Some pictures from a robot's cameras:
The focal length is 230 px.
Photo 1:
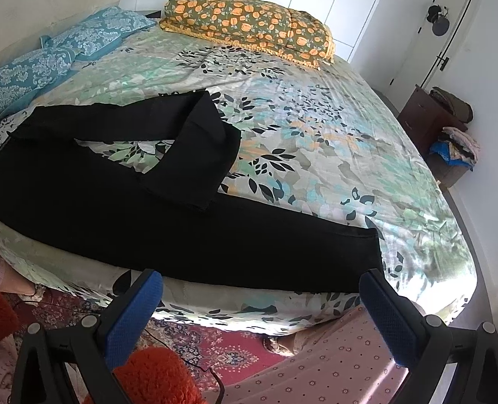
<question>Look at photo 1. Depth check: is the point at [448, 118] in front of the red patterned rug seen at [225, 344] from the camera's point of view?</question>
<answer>no</answer>
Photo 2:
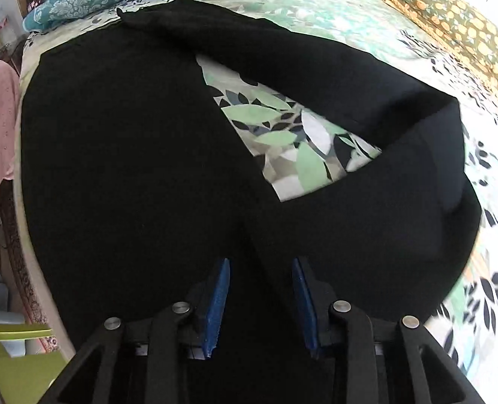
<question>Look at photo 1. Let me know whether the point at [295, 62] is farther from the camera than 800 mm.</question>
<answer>yes</answer>
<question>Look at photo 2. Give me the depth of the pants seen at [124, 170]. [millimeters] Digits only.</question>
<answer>141</answer>
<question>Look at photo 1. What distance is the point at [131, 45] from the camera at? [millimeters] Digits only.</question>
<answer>840</answer>
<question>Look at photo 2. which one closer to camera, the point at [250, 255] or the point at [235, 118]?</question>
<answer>point at [250, 255]</answer>
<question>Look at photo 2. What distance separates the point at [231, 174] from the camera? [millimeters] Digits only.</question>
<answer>159</answer>
